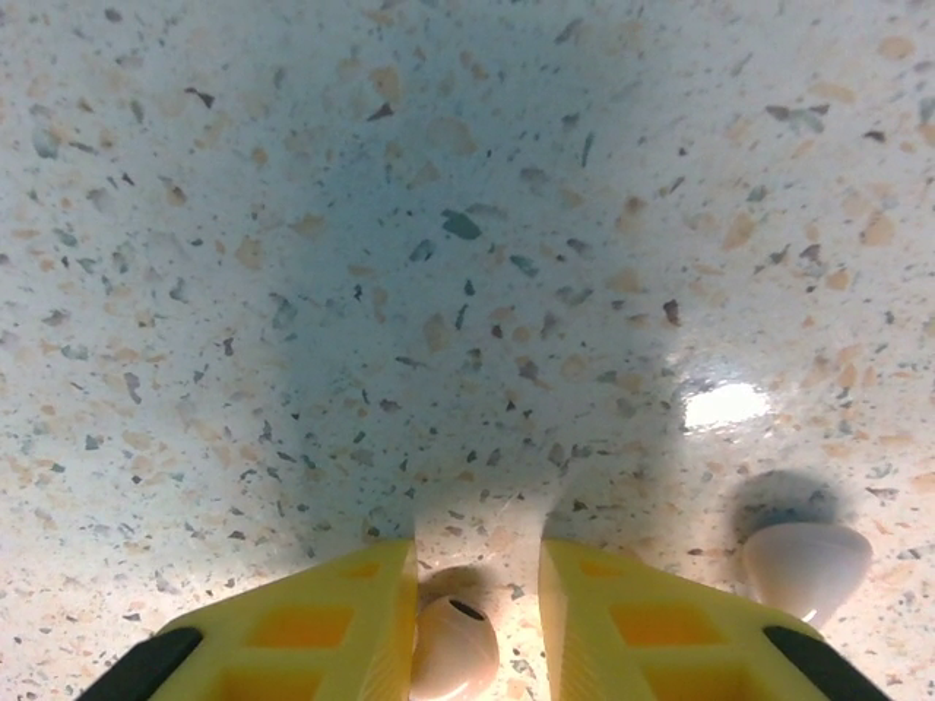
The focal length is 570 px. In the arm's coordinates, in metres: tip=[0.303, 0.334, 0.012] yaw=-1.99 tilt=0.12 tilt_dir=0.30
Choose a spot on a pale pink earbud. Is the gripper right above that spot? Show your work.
Pale pink earbud: pixel (458, 647)
Where the gripper would land: (478, 568)
Gap right in the picture: about -0.003 m
Gap up in the picture: about -0.010 m
Picture right, in the arm's axes = (cos(yaw), sin(yaw)) = (cos(-1.99), sin(-1.99)) = (-0.407, -0.913)
Picture up, in the arm's axes = (-sin(yaw), cos(yaw)) = (0.913, -0.407)
Move = gap right * picture right + gap up * picture up = -0.003 * (-0.407, -0.913) + (-0.010) * (0.913, -0.407) = (-0.008, 0.007) m
Target = tip + move = (0.303, 0.334) + (-0.008, 0.007) = (0.295, 0.341) m
Distance to move = sqrt((-0.008)^2 + 0.007^2) = 0.011 m
Lined up (within 0.02 m)? 0.011 < 0.02, so yes
